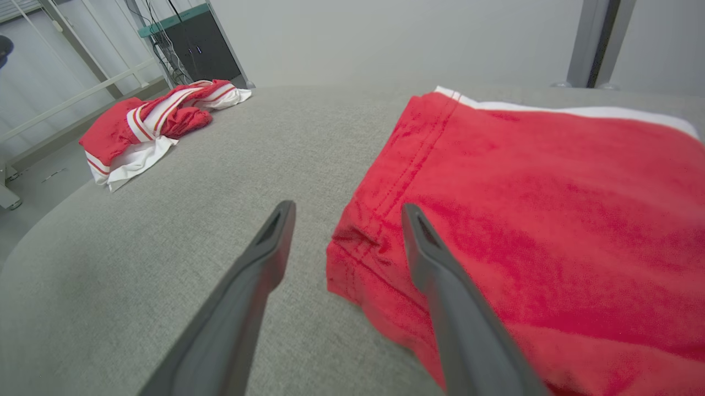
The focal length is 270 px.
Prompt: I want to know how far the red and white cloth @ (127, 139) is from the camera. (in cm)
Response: 35.0

